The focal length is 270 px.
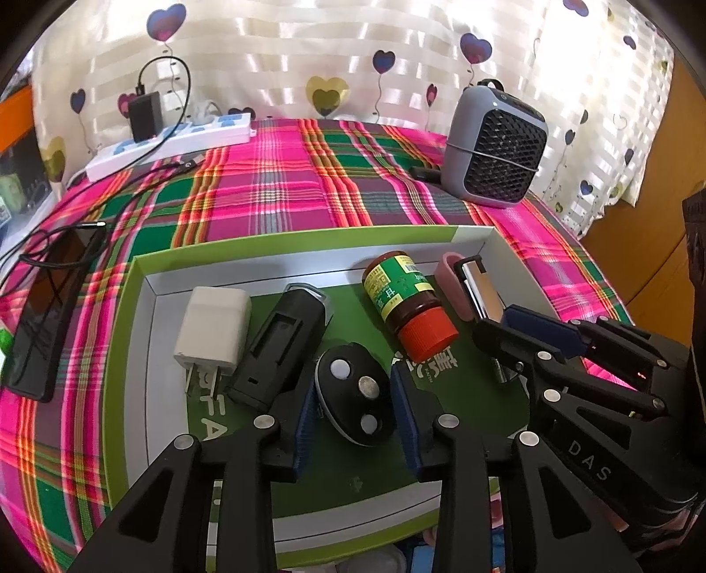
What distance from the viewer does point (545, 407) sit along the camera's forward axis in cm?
7.1

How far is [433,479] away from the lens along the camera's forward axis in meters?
0.06

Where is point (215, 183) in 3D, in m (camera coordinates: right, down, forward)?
(-0.130, -0.110, 0.218)

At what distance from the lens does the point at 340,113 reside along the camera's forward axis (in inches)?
15.00

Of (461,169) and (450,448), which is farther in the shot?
(461,169)

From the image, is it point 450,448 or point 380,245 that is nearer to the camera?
point 450,448

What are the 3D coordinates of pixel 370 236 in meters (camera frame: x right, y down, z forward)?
(0.010, -0.037, 0.155)

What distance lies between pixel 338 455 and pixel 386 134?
1.406ft

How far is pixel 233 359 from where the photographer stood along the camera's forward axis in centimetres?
10.8

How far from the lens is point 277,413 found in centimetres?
8.0

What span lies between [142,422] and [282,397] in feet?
0.26

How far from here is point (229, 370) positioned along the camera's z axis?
112 millimetres

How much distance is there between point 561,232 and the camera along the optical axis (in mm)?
293

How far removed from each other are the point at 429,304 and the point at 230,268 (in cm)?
10.8

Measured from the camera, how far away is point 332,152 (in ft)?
0.96

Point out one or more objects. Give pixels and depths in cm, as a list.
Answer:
- black oval remote [355, 394]: 10.6 cm
- grey fan heater [493, 146]: 20.6 cm
- white power strip [172, 146]: 24.7 cm
- black battery holder [282, 344]: 11.3 cm
- green-rimmed box [140, 282]: 11.8 cm
- white plug adapter [214, 325]: 11.4 cm

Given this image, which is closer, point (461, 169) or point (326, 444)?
point (326, 444)

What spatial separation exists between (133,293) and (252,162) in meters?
0.20
